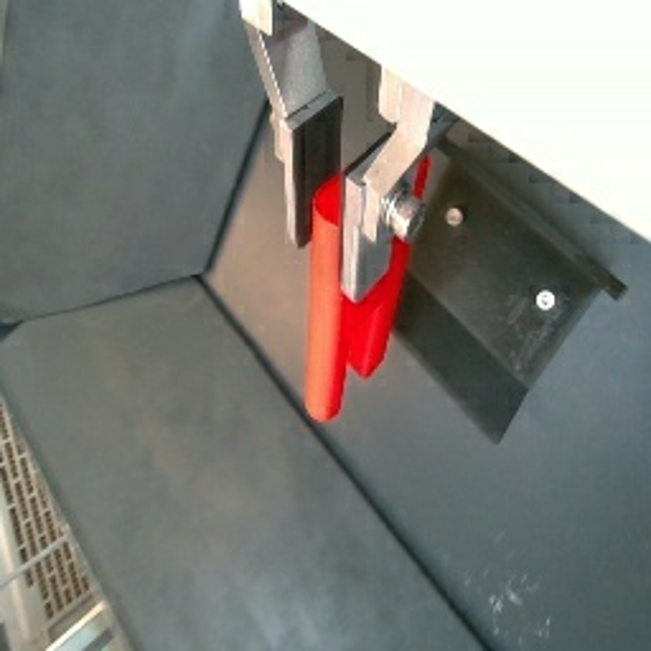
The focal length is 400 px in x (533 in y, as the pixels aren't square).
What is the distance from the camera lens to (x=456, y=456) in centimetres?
32.1

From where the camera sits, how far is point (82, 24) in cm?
32.4

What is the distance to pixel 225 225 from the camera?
0.417 metres

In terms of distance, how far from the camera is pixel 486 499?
313mm

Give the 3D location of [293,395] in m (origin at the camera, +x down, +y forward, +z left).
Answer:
(0.053, 0.397, 0.024)

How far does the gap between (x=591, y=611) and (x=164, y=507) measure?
1.142 feet

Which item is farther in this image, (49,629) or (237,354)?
(49,629)

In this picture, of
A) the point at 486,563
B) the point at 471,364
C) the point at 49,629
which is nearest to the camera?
the point at 471,364

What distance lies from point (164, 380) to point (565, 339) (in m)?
0.353

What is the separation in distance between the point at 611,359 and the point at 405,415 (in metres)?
0.149

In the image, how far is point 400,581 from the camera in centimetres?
33.6

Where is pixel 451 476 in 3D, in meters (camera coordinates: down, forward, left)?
(0.094, 0.326, -0.110)

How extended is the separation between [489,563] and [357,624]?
0.374 ft

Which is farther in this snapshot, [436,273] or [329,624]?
[329,624]

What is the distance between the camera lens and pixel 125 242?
1.338 feet

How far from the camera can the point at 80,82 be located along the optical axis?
13.45 inches

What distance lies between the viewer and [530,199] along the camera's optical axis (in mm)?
273

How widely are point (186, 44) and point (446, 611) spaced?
42.2 centimetres

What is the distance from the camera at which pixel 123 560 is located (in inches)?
13.65

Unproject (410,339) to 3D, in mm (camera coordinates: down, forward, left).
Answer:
(8, 293, -68)

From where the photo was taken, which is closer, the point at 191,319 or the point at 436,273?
the point at 436,273

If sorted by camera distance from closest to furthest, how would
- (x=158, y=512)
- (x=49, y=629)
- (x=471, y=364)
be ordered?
(x=471, y=364), (x=158, y=512), (x=49, y=629)

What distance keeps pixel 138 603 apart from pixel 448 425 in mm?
285
